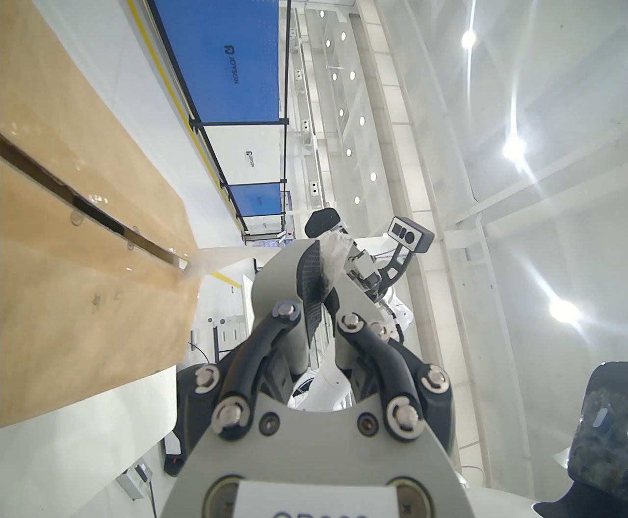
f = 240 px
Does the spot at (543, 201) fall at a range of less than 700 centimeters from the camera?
Yes.
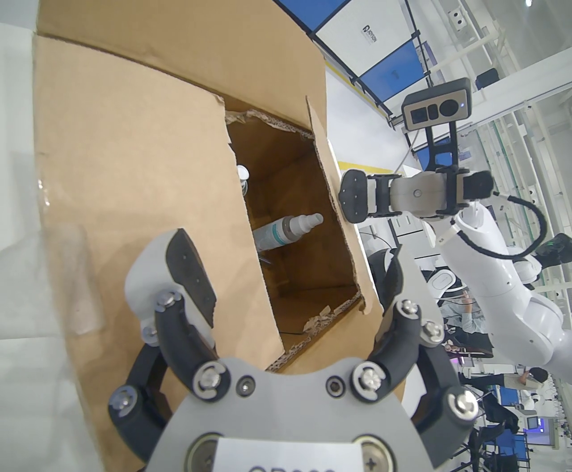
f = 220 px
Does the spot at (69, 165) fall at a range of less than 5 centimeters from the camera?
No.
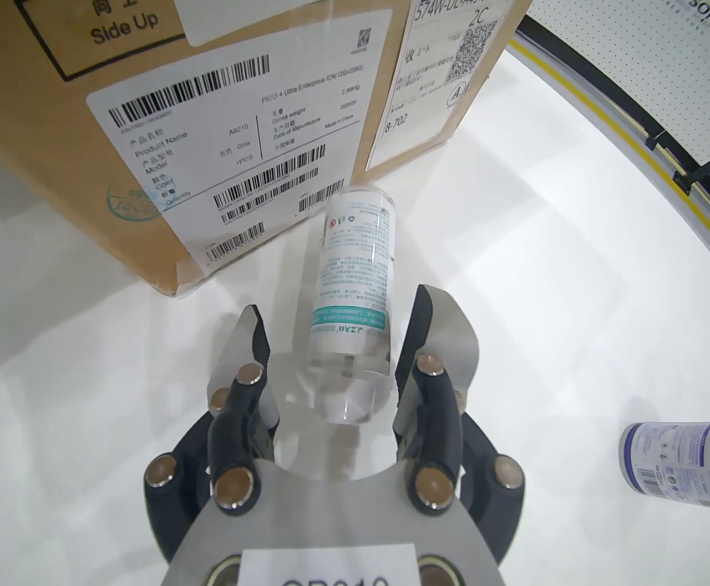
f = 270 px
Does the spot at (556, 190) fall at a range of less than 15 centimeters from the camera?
No.
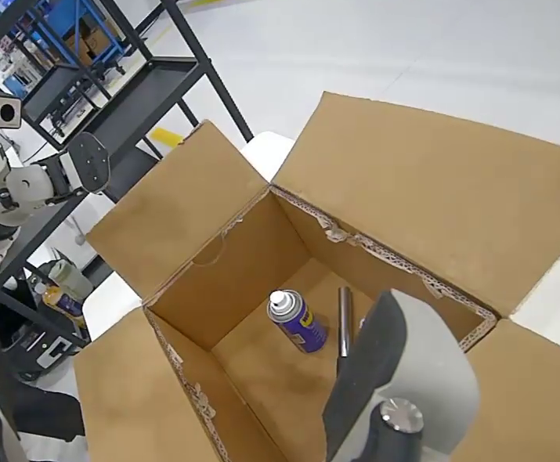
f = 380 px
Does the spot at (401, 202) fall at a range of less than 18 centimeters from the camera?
No.
